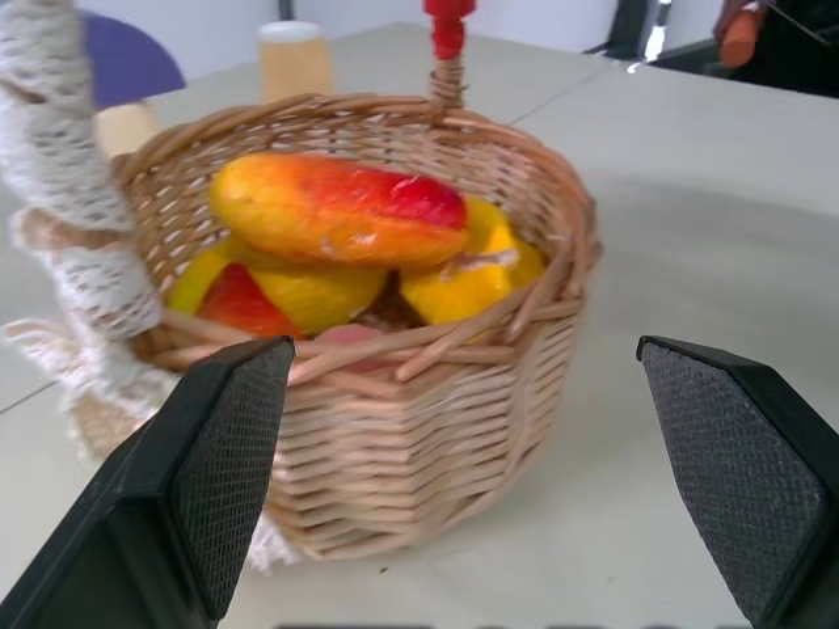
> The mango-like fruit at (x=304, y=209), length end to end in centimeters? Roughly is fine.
11 cm
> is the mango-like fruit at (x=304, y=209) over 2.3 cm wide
Yes
